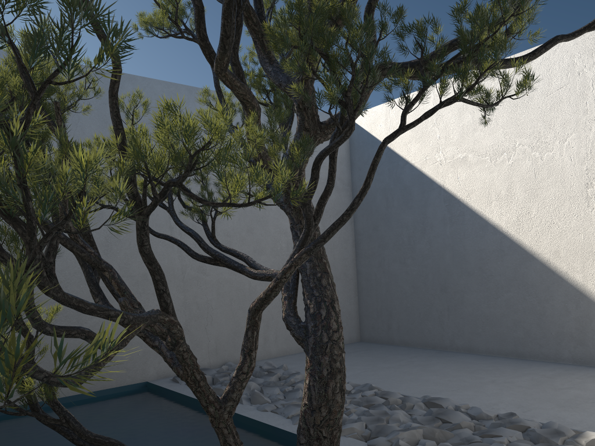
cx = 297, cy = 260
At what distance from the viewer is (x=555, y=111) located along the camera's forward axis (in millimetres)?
4375

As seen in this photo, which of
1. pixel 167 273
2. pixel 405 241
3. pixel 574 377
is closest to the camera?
pixel 574 377

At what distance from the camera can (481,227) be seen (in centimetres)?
495

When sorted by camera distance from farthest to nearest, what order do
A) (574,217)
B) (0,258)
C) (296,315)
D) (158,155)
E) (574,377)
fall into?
1. (574,217)
2. (574,377)
3. (296,315)
4. (158,155)
5. (0,258)

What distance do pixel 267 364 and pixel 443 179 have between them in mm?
2573

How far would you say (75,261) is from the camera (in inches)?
167

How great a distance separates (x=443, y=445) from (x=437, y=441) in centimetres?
16

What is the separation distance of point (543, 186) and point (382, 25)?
3515mm

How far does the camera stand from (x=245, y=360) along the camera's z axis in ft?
5.58

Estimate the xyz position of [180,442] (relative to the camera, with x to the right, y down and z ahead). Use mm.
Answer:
(-683, 1071, 3013)

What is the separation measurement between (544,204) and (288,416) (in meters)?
2.93

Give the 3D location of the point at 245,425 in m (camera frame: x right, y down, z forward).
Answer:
(-0.33, 1.06, 3.27)

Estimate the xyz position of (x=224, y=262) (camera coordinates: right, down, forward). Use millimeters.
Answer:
(-319, 11, 2250)

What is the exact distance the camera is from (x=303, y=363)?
5040mm

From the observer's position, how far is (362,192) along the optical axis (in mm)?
1458

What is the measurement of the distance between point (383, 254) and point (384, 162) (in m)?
1.05

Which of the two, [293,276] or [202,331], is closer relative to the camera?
[293,276]

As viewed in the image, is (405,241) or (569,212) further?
(405,241)

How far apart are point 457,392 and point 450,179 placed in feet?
7.85

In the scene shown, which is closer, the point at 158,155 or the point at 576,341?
the point at 158,155

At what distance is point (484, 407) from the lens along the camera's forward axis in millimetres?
3228

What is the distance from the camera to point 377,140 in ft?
19.5

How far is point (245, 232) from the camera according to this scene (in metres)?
5.30
